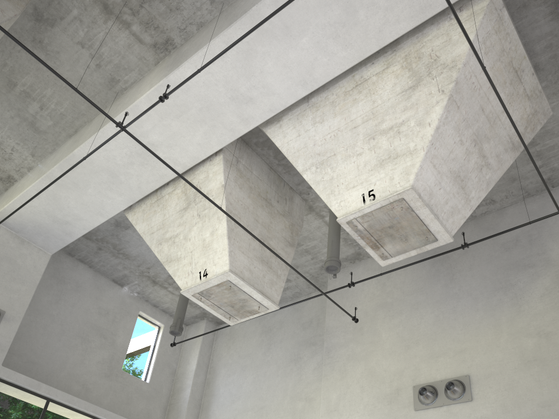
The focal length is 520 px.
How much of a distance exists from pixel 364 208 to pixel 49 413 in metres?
27.0

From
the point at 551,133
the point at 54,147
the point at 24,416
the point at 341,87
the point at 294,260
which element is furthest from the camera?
the point at 24,416

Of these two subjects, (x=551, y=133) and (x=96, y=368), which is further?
(x=96, y=368)

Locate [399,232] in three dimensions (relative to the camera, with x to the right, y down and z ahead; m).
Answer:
(1.61, 0.31, 6.89)

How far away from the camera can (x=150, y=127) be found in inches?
336

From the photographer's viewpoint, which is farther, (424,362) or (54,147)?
(54,147)

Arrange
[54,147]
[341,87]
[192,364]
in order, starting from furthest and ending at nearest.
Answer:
[192,364] > [54,147] > [341,87]

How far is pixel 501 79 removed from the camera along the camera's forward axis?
6.92 metres

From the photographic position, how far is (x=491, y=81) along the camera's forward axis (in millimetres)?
5810

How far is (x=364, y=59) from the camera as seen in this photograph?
7.62 metres

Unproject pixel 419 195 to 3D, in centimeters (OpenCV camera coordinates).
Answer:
(173, -16, 641)

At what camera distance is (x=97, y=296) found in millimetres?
12809

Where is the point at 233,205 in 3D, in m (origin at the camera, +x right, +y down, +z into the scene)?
(-0.75, -0.06, 8.47)

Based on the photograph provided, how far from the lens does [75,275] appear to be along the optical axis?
12560mm

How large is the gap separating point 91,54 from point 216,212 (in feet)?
10.3

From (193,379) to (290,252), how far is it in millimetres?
5806

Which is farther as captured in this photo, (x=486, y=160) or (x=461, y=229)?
(x=461, y=229)

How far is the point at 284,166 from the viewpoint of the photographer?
32.3 ft

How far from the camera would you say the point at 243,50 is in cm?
738

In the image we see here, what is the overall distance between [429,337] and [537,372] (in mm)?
2012

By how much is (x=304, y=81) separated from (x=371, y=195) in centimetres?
206

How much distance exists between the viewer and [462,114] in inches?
261

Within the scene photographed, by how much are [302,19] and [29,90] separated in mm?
5101
